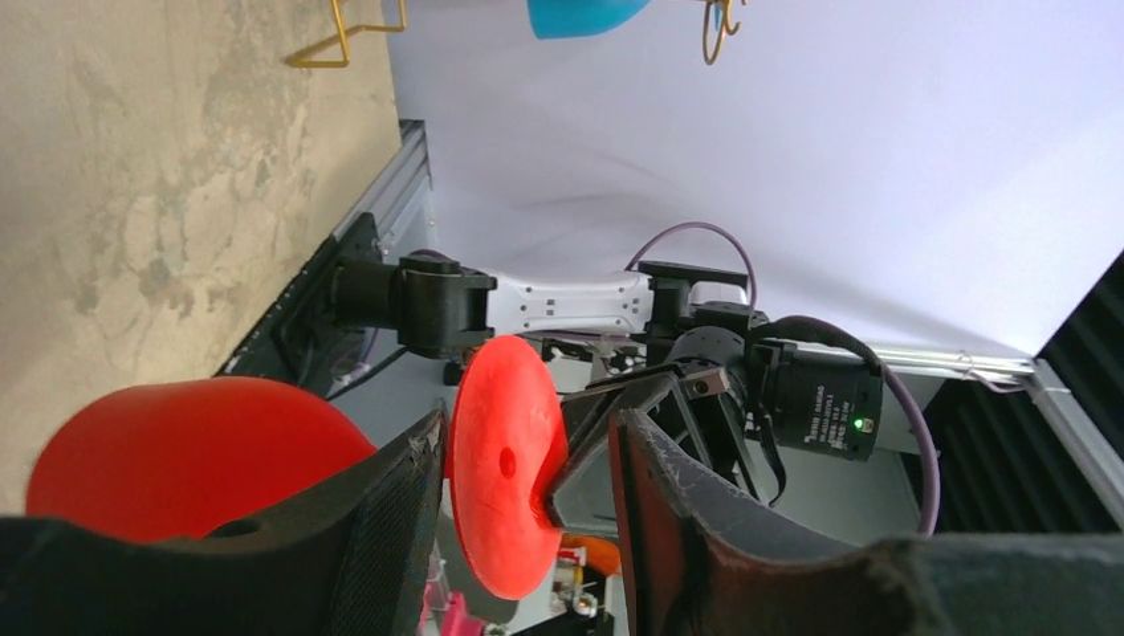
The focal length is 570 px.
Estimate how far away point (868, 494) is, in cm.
252.4
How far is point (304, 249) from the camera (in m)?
0.499
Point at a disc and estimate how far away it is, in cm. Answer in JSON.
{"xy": [509, 451], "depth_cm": 16.4}
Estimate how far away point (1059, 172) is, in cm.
68.9
